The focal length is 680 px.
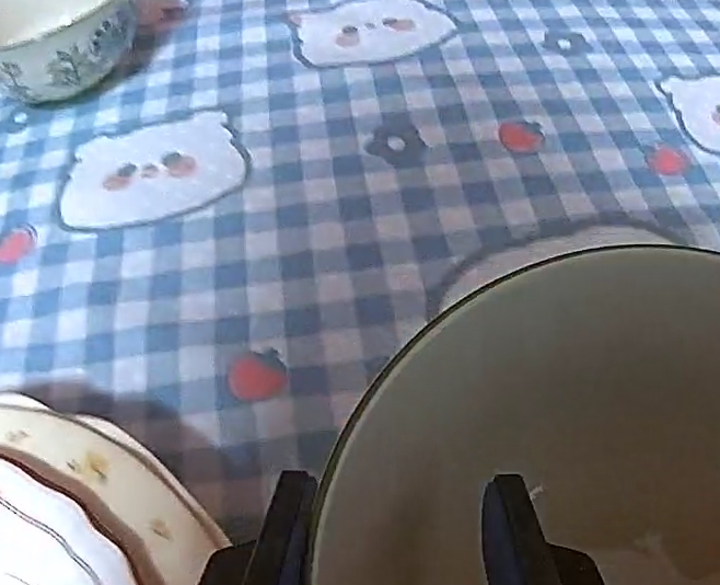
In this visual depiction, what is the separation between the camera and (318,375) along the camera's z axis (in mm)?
257

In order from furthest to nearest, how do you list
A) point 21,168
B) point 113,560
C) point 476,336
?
point 21,168
point 113,560
point 476,336

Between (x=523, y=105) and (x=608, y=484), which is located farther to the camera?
(x=523, y=105)

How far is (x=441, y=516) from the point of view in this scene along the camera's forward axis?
121 millimetres

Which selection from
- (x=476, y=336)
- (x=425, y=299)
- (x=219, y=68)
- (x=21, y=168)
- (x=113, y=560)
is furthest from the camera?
(x=219, y=68)

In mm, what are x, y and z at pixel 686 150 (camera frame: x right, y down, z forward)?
(173, -77, 324)

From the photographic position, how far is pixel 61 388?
0.845 ft

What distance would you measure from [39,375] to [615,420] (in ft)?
0.751

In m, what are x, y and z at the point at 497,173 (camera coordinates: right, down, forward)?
(0.065, -0.057, 0.315)

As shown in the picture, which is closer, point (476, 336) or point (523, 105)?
point (476, 336)

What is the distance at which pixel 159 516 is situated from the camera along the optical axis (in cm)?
18.4

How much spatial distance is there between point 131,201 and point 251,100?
9.0 cm

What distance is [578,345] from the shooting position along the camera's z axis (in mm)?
131

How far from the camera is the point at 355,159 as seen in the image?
32.5cm

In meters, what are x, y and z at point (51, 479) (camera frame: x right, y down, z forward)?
(-0.097, 0.057, 0.191)

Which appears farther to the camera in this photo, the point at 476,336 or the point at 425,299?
the point at 425,299

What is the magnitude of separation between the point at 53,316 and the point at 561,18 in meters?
0.347

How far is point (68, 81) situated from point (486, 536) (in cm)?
32.9

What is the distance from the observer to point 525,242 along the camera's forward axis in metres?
0.290

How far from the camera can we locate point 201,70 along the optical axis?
1.240 ft

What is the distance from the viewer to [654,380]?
132mm

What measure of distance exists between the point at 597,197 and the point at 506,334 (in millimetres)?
205

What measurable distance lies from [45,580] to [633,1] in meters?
0.473
